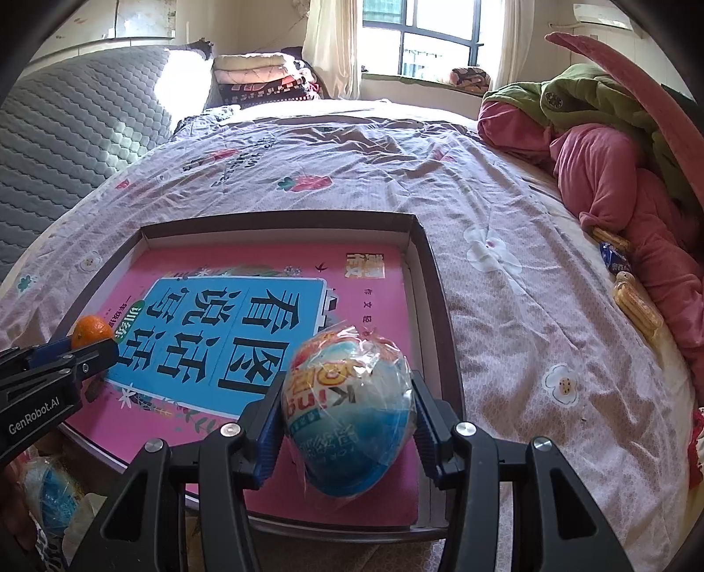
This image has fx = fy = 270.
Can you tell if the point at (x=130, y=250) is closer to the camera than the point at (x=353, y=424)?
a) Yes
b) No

b

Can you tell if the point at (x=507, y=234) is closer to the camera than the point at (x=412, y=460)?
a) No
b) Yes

a

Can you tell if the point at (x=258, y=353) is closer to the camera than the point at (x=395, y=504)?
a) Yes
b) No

b

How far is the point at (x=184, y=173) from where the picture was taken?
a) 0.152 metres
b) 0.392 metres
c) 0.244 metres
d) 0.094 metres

b

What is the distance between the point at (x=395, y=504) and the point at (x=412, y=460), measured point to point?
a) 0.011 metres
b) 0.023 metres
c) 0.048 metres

b

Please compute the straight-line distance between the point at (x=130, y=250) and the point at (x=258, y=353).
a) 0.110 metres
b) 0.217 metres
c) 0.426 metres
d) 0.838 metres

b

